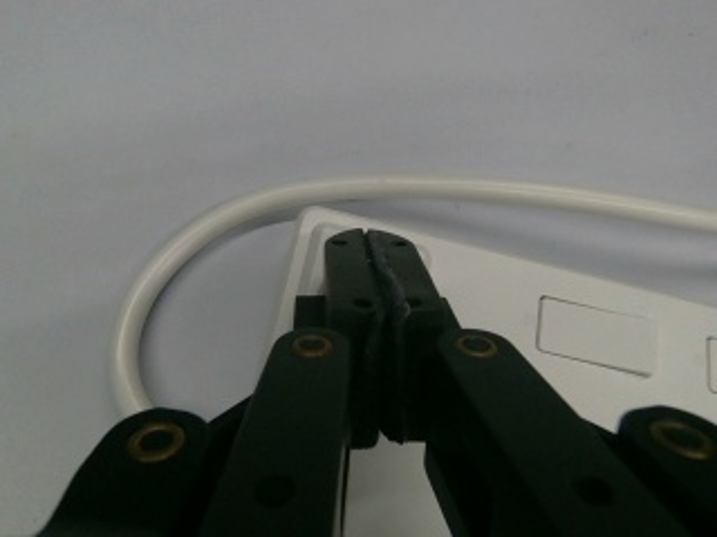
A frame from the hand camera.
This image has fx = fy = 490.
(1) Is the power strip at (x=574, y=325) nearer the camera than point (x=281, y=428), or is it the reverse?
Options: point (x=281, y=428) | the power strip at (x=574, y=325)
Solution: point (x=281, y=428)
